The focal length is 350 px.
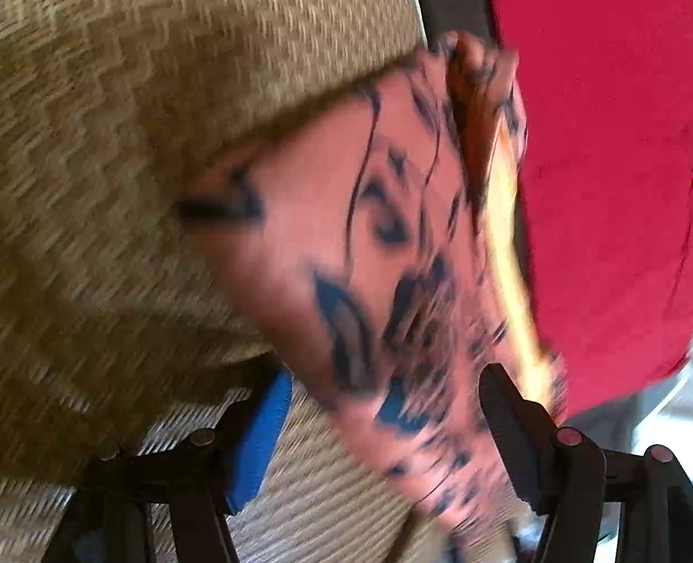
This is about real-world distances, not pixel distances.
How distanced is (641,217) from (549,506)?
17.37 inches

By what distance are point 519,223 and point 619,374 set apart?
1.611 feet

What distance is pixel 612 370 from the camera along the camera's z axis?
51.3 cm

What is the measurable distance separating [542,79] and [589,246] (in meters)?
0.214

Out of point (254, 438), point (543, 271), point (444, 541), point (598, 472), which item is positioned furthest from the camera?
point (543, 271)

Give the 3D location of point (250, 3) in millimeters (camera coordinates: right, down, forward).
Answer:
(-37, -96, 87)

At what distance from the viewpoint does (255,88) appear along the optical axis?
9.9 centimetres

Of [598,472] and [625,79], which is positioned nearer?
[598,472]

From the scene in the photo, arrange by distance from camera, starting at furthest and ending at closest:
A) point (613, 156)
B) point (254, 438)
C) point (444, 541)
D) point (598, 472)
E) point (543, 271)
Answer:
point (543, 271) → point (613, 156) → point (444, 541) → point (254, 438) → point (598, 472)

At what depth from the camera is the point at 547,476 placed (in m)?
0.062

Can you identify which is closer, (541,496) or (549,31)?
(541,496)

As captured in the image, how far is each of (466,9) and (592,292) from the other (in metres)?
0.387

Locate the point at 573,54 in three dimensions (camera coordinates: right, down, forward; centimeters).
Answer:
(20.4, -21.4, 21.5)

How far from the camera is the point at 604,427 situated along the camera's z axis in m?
0.825

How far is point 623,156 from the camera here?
272mm

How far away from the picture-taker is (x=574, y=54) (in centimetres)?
21.5

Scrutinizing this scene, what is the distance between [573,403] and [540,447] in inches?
27.15

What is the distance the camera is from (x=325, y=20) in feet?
0.389

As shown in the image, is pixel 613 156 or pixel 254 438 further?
pixel 613 156

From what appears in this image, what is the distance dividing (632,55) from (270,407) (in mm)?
427

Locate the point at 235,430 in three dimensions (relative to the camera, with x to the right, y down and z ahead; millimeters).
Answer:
(-30, 39, 81)

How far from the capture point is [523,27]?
0.210 meters

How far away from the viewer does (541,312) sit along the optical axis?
405mm
